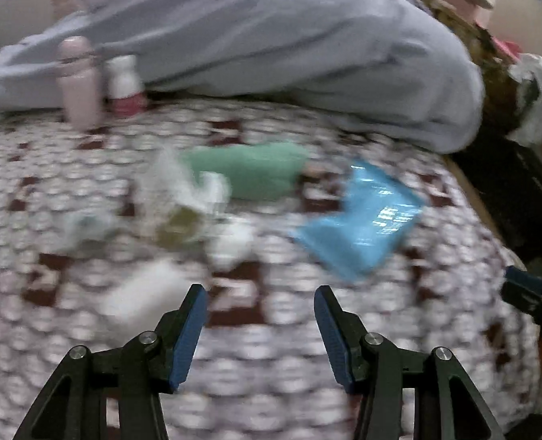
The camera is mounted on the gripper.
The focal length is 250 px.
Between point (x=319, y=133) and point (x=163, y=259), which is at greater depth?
Point (x=319, y=133).
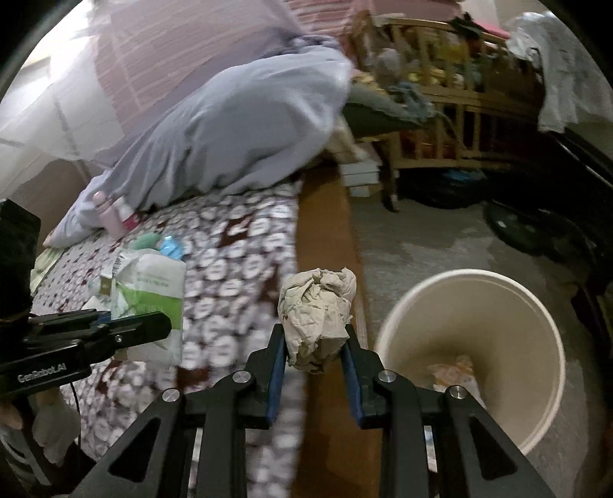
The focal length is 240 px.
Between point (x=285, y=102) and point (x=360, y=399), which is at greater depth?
Point (x=285, y=102).
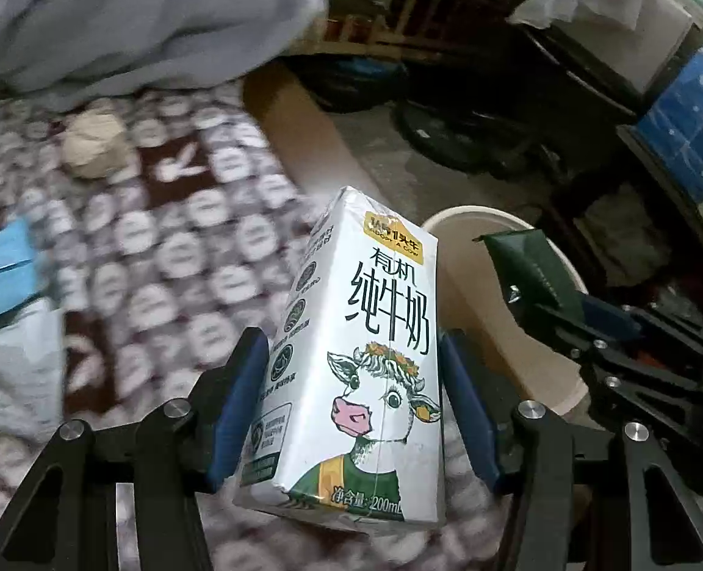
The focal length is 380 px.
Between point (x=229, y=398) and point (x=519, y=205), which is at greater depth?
Point (x=519, y=205).
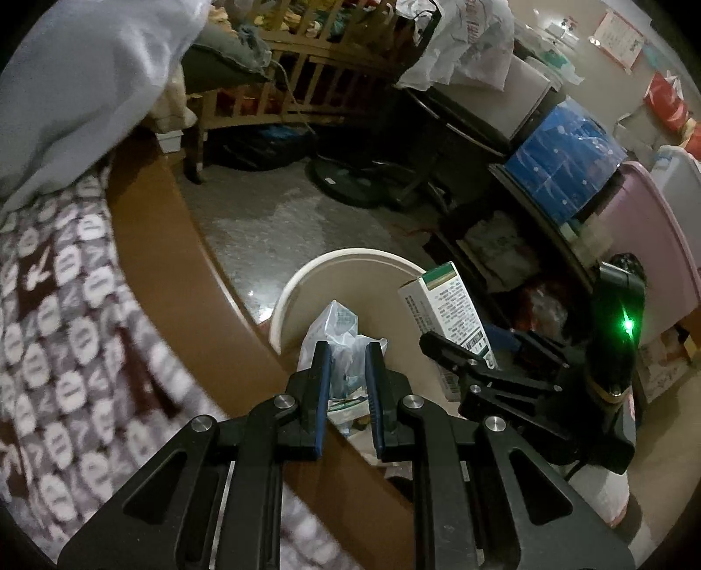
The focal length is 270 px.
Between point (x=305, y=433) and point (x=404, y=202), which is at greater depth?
Point (x=404, y=202).
